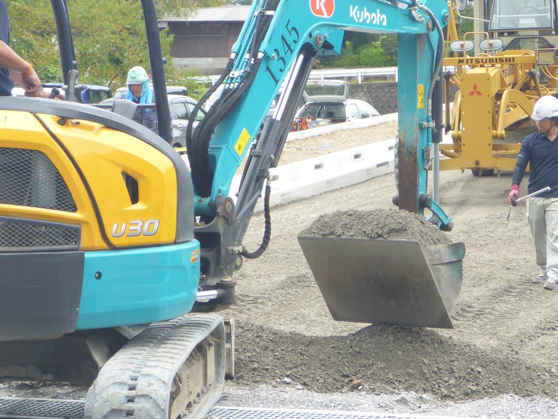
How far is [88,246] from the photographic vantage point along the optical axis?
4.93 meters

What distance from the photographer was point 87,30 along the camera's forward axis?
97.6ft

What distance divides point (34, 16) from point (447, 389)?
69.2 ft

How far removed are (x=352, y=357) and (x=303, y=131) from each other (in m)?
17.4

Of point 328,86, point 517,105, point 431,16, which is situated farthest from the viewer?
point 328,86

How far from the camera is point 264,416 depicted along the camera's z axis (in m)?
5.72

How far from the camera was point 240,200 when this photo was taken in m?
6.44

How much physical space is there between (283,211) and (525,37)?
4.43 m

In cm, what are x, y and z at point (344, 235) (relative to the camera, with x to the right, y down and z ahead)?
(44, 18, 707)

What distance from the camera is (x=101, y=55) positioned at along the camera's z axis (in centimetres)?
2849

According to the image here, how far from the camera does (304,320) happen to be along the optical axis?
863 cm

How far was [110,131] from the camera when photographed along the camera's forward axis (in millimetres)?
5003

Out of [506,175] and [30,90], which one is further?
[506,175]

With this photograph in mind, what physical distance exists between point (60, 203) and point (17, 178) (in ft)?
0.71

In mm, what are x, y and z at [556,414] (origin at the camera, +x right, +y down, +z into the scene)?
(1587, 1173, 6038)

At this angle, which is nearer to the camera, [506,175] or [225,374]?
[225,374]

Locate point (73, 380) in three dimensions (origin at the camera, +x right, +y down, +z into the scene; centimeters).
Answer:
(-106, 88, 558)

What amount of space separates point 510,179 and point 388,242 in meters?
9.86

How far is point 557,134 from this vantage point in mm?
9855

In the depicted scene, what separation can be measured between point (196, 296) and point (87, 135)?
1.24 metres

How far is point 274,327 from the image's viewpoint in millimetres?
8269

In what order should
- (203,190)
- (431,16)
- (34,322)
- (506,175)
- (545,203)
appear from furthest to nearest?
1. (506,175)
2. (545,203)
3. (431,16)
4. (203,190)
5. (34,322)

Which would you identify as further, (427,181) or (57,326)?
(427,181)
